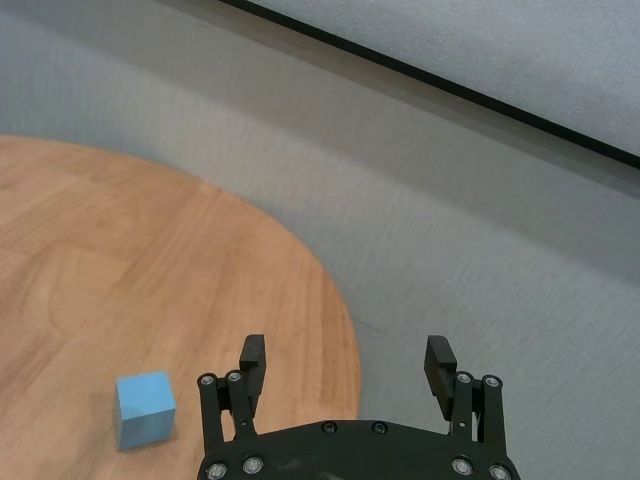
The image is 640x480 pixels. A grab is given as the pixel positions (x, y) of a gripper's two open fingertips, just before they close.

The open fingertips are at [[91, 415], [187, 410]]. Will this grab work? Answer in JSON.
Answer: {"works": true}

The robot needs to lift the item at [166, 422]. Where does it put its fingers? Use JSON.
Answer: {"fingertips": [[94, 429], [183, 407]]}

